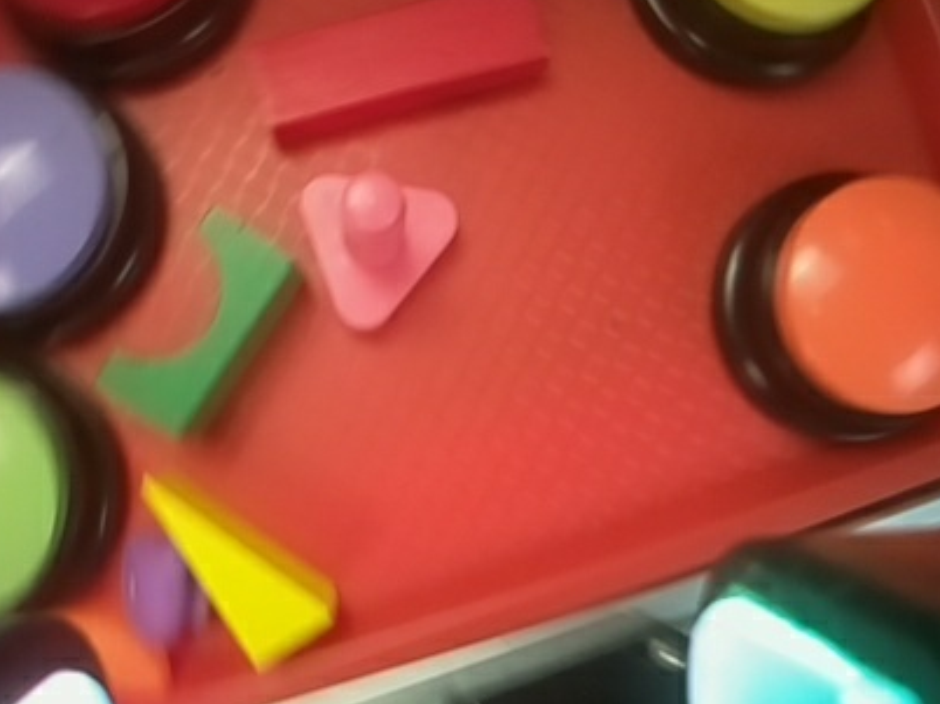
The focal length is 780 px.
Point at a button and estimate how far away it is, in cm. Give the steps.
Pixel: (887, 272)
Opposite edges: (889, 176), (889, 412)
Apparent size = 412 - 176 = 236 px
Real size ≈ 7.2 cm
Depth = focal length · real size / apparent size = 780 · 7.2 / 236 = 23.8 cm
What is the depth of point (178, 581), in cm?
22.9
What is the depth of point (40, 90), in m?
0.224
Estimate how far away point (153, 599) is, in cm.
22.9
